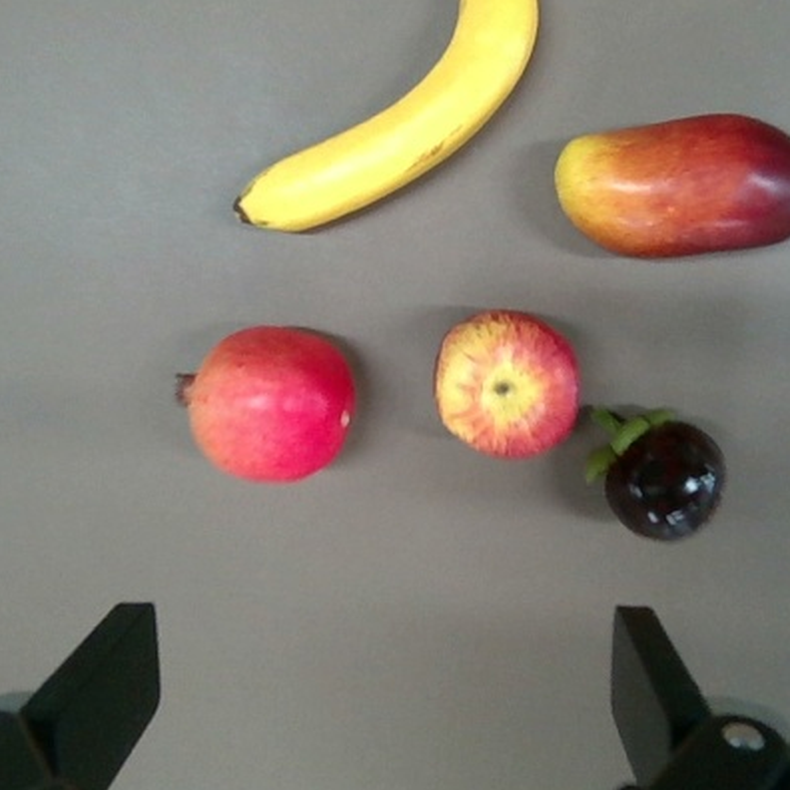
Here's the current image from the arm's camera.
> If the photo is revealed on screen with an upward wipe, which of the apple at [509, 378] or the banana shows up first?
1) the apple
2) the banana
1)
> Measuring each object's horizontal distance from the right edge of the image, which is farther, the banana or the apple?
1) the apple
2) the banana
2)
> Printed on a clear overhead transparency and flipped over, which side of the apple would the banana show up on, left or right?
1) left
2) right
2)
